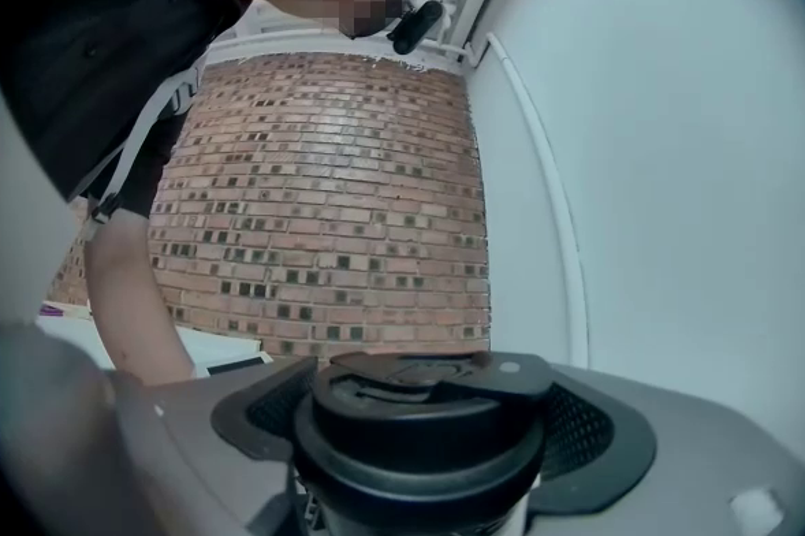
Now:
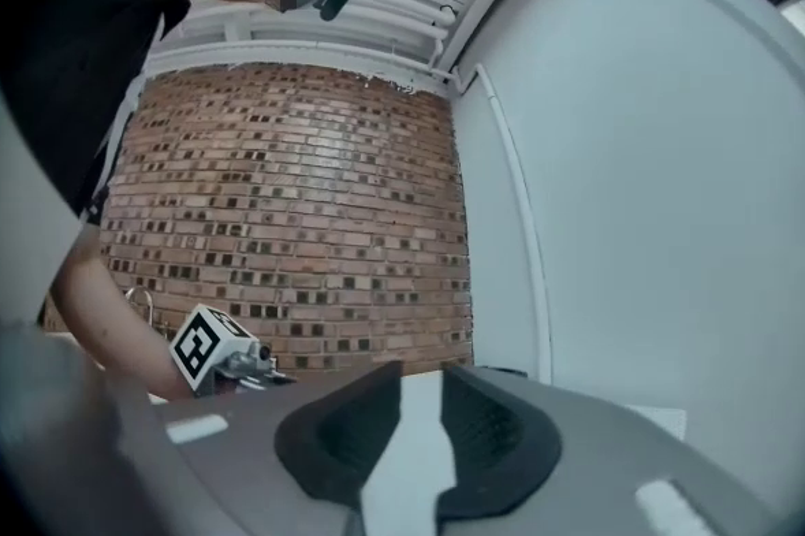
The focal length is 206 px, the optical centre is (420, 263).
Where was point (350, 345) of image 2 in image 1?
[341, 332]
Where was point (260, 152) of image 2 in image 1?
[263, 133]
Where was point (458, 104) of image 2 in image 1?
[472, 78]
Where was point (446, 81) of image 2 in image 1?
[460, 59]
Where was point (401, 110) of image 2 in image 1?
[410, 86]
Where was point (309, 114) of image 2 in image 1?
[313, 95]
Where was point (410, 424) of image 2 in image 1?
hidden
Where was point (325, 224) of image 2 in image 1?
[322, 200]
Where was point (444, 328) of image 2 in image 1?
[455, 321]
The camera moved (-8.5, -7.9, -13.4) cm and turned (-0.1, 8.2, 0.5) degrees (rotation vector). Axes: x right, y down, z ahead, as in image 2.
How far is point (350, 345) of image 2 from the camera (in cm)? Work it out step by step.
Same point in image 1: (341, 332)
Lens distortion: small
Corrected for the turn = (341, 332) rotated by (0.1, -8.2, -0.5) degrees = (306, 337)
Parallax in x = 306 - 350 = -44 px
Pixels from centre = 306 - 420 = -114 px
Depth = (focal length * move right - pixels from centre * move ahead) / parallax = (206 * (-8.5) - (-114) * (-13.4)) / (-44) = (-1751 - 1527.6) / (-44) = -3278.6 / (-44) = 74.5 cm
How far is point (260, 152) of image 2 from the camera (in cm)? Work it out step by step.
Same point in image 1: (263, 133)
Lens distortion: too large to triangulate
Depth by eye ~ 73.7 cm
